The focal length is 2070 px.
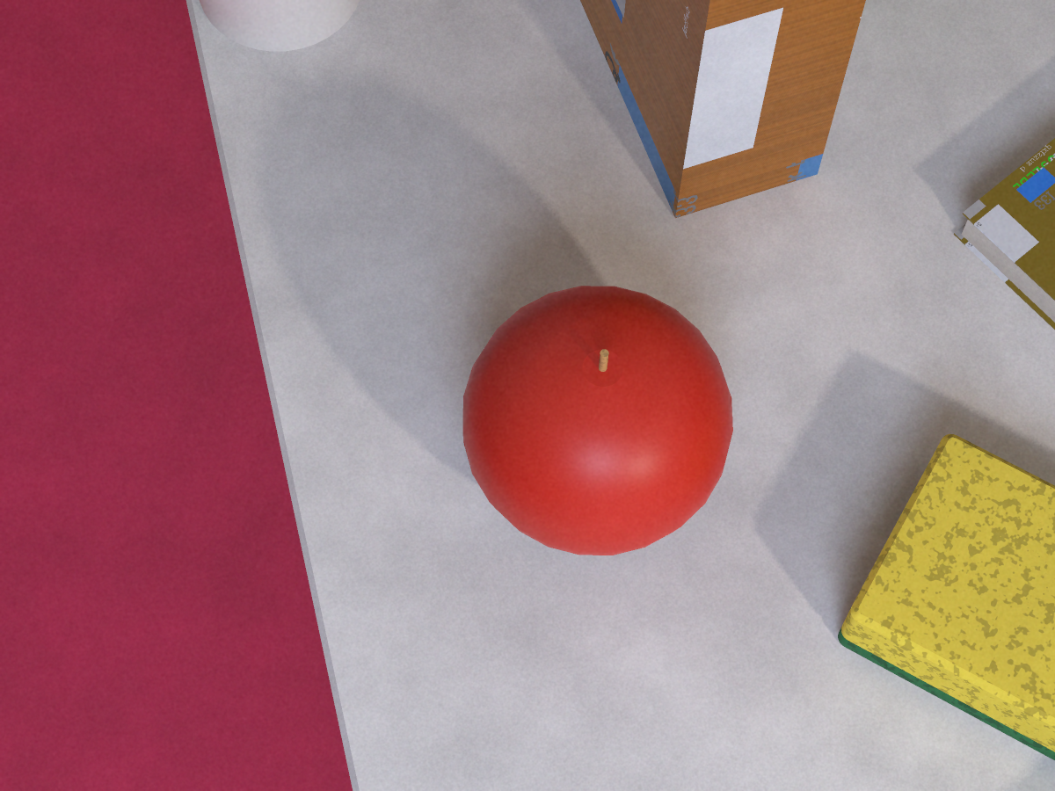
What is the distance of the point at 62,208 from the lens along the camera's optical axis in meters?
1.395

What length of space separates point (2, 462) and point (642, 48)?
0.755 meters

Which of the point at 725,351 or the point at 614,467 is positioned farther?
the point at 725,351

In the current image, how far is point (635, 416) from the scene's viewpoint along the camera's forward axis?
1.967ft

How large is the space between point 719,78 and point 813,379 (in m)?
0.112

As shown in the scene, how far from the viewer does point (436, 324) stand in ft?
2.275

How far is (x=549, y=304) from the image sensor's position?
623 millimetres

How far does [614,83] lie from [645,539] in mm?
189

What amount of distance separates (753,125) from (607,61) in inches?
3.38

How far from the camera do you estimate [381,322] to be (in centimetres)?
69.3

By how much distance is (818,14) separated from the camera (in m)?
0.621

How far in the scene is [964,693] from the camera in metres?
0.628

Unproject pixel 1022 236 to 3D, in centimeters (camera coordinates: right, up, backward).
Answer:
(16.5, 5.3, -69.2)

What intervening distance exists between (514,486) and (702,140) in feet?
0.447

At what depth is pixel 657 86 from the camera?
0.679 meters

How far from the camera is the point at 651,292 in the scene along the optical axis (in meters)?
0.699

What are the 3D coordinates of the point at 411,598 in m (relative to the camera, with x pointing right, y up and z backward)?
(-0.037, -0.064, -0.654)

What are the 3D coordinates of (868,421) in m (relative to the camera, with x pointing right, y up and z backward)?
(0.112, -0.009, -0.681)

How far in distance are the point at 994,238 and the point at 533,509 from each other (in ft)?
0.636

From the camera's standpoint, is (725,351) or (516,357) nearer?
(516,357)

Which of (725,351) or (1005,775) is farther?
(725,351)
